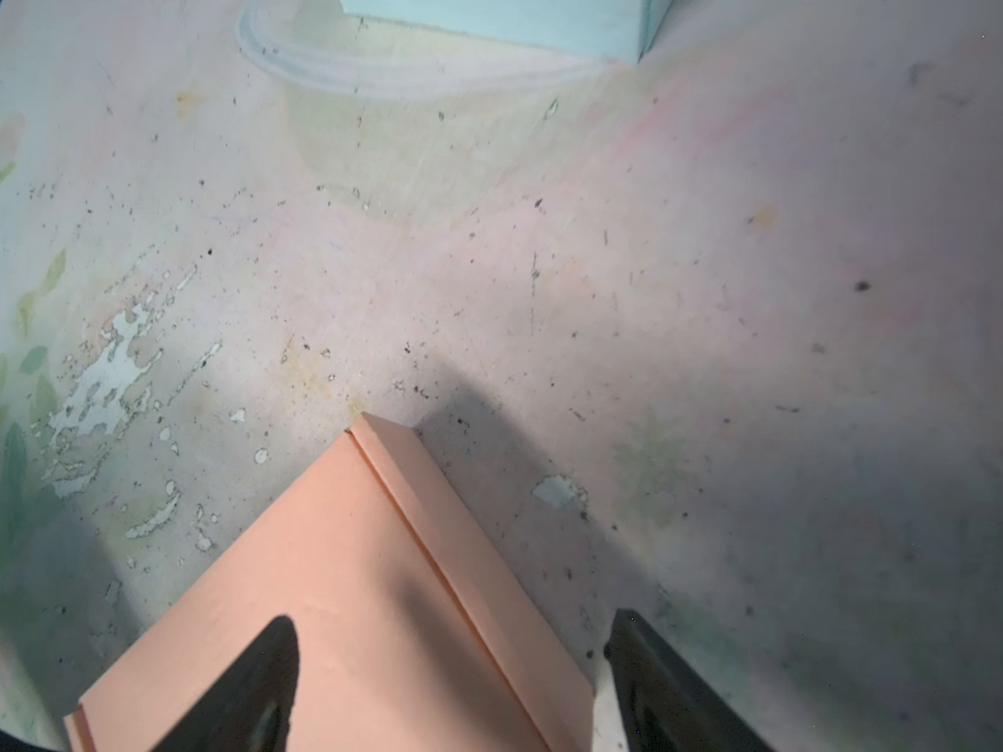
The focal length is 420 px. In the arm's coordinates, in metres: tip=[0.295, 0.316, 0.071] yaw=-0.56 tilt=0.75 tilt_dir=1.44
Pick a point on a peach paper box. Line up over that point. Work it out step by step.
Peach paper box: at (435, 662)
Going straight down, the gripper lands at: (467, 614)
Offset right in the image ≈ -0.009 m
Offset up in the image ≈ -0.012 m
Image right, in the arm's axes = (cos(yaw), sin(yaw)) = (cos(-0.56), sin(-0.56)) = (0.847, -0.531)
Image up, in the arm's axes = (-sin(yaw), cos(yaw)) = (0.531, 0.847)
Move = offset right * image right + offset up * image up = -0.009 * (0.847, -0.531) + (-0.012) * (0.531, 0.847) = (-0.014, -0.005) m
Target = tip + move = (0.295, 0.316) + (-0.014, -0.005) = (0.281, 0.311) m
Distance to move = sqrt((-0.014)^2 + (-0.005)^2) = 0.015 m
Lined up to begin with (within 0.02 m)? 0.015 < 0.02, so yes
